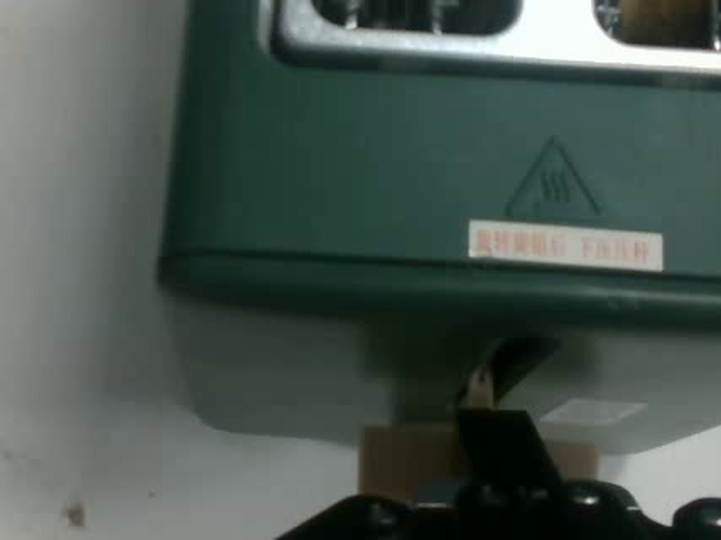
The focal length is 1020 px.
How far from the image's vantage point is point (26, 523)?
300 mm

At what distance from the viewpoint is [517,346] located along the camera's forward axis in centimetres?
18.0

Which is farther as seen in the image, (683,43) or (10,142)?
(10,142)

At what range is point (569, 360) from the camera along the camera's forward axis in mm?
188

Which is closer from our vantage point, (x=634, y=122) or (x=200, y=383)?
(x=634, y=122)

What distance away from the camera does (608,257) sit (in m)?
0.164

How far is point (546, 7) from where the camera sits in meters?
0.177

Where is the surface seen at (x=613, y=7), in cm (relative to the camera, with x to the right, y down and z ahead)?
(4.4, -4.6, 18.3)

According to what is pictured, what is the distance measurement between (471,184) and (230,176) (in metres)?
0.039

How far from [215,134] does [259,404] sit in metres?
0.104

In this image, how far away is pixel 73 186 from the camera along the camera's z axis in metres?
0.332

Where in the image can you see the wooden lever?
(414, 464)

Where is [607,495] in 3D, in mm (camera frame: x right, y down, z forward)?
(33, 30, 138)

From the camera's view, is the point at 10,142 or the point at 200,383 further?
the point at 10,142

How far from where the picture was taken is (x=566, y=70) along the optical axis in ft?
0.567

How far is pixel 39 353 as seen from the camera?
0.315 m

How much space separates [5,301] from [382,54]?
193mm

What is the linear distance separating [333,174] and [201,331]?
3.9cm
